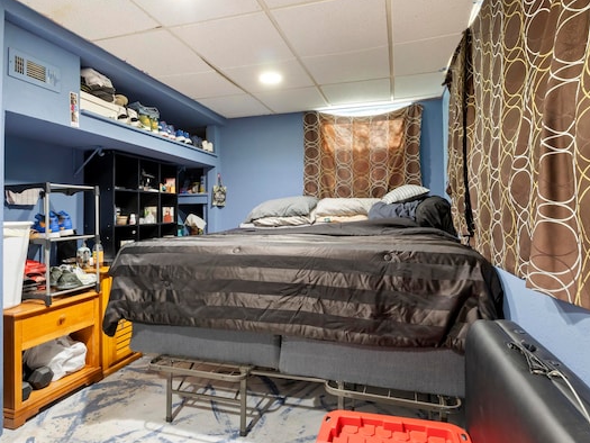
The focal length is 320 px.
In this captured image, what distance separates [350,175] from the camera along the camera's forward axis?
3.45m

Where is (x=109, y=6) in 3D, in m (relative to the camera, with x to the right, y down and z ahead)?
(-1.00, -1.16, 1.65)

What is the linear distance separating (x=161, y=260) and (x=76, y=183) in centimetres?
176

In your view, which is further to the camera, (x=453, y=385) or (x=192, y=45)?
(x=192, y=45)

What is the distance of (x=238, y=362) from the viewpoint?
1.60 m

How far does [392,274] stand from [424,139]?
245 cm

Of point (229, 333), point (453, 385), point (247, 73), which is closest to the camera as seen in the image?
point (453, 385)

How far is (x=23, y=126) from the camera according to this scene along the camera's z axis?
1.96m

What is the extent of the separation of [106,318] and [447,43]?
8.97ft

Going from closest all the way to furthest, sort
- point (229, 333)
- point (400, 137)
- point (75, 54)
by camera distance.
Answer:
1. point (229, 333)
2. point (75, 54)
3. point (400, 137)

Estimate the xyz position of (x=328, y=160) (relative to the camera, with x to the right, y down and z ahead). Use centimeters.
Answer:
(37, -69, 351)

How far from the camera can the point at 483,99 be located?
1.53 metres

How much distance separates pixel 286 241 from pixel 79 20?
5.69 feet

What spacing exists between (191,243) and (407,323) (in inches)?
44.8

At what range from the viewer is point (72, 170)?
273 cm

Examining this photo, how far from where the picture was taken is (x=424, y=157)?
11.0ft

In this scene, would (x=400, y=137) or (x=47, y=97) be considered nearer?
(x=47, y=97)

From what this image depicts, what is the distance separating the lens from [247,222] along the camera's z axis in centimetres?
328

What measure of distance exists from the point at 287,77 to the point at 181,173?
211 cm

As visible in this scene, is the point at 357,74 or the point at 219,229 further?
the point at 219,229

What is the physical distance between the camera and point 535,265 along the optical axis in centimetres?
84

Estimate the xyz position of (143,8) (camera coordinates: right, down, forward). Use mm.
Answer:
(-834, -1169, 1685)

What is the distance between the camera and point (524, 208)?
1032 millimetres
